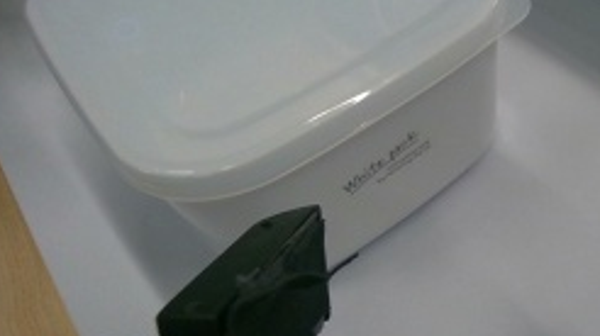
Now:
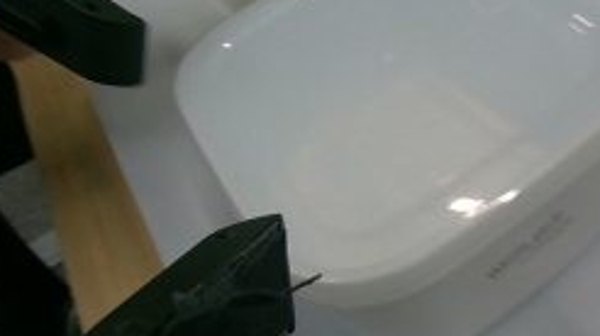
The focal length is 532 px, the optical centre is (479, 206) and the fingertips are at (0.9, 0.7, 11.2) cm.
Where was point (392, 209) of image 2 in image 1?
[242, 116]
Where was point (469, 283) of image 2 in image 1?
[323, 193]
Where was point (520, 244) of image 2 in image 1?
[376, 161]
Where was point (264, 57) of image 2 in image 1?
out of view
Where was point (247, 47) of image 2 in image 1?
out of view
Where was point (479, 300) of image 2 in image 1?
[339, 221]
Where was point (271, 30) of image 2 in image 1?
out of view
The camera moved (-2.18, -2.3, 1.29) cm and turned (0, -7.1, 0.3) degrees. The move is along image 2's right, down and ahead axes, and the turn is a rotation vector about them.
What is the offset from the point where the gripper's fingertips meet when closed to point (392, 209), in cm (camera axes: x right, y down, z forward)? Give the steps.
In image 1: (242, 116)
Lens distortion: small
Without the rotation = (242, 116) rotated by (0, 7.1, -0.3) degrees = (317, 121)
Disparity in y = 121 - 209 = -88 px
Pixels from centre = 121 - 206 = -85 px
Depth = (focal length * move down - pixels from centre * move ahead) / disparity = (532 * (-2.3) - (-85) * 1.29) / (-88) = (-1223.6 - (-109.65)) / (-88) = -1113.95 / (-88) = 12.7 cm
Right of the camera = (x - centre x) * depth / focal length = (392 - 479) * 12.7 / 532 = -2.1 cm
Down from the camera = (y - centre y) * depth / focal length = (209 - 206) * 12.7 / 532 = 0.1 cm
From the fingertips = (right, down, depth) - fingertips = (-2.1, 0.1, 12.7) - (0.9, 0.7, 11.2) = (-3.0, -0.6, 1.5) cm
Between the fingers? maybe
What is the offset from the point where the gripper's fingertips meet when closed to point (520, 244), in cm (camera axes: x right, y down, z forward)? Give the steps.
In image 1: (376, 161)
Lens distortion: small
Without the rotation = (376, 161) rotated by (0, 7.1, -0.3) degrees = (443, 162)
Disparity in y = 162 - 244 = -82 px
Pixels from centre = 162 - 206 = -44 px
Depth = (focal length * move down - pixels from centre * move ahead) / disparity = (532 * (-2.3) - (-44) * 1.29) / (-82) = (-1223.6 - (-56.76)) / (-82) = -1166.84 / (-82) = 14.2 cm
Right of the camera = (x - centre x) * depth / focal length = (520 - 479) * 14.2 / 532 = 1.1 cm
Down from the camera = (y - centre y) * depth / focal length = (244 - 206) * 14.2 / 532 = 1.0 cm
From the fingertips = (right, down, depth) - fingertips = (1.1, 1.0, 14.2) - (0.9, 0.7, 11.2) = (0.2, 0.3, 3.0) cm
Between the fingers? no
